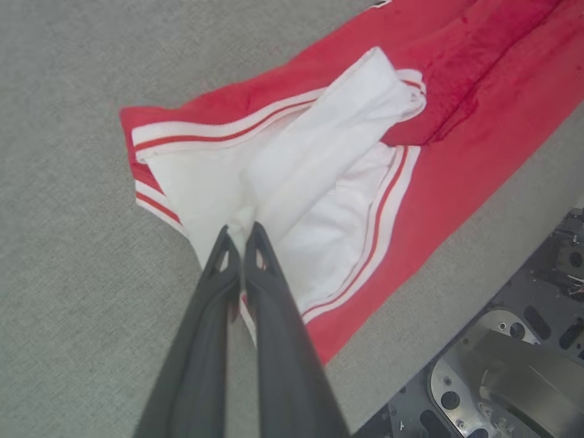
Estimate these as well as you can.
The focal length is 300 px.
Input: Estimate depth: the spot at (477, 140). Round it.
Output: About 24 centimetres
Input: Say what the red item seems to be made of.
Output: It seems to be made of soft fabric.
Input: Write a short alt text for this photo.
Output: A robot gripper reaches down to red and white clothing on a grey surface.
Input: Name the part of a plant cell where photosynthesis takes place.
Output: The chloroplast
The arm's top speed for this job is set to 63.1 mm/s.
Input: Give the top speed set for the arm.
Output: 63.1 mm/s
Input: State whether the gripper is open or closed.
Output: Nearly closed
